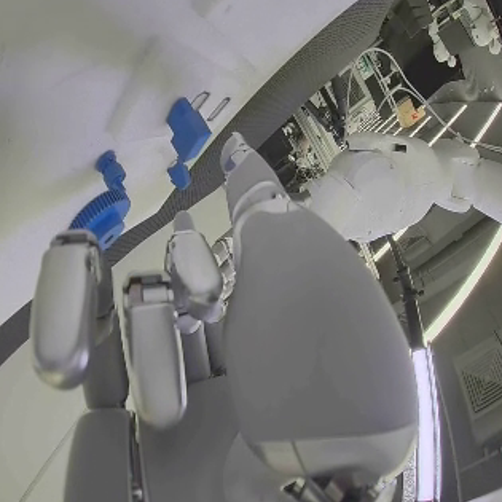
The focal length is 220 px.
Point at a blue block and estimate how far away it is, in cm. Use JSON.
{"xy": [190, 128], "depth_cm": 11.6}
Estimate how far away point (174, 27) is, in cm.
7.2
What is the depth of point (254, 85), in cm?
18.5
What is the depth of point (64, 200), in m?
0.102
